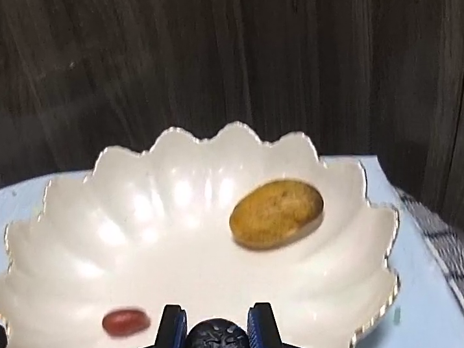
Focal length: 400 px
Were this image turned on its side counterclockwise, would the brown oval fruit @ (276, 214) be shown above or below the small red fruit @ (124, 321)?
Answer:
Above
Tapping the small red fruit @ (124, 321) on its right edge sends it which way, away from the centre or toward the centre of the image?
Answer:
Away from the centre
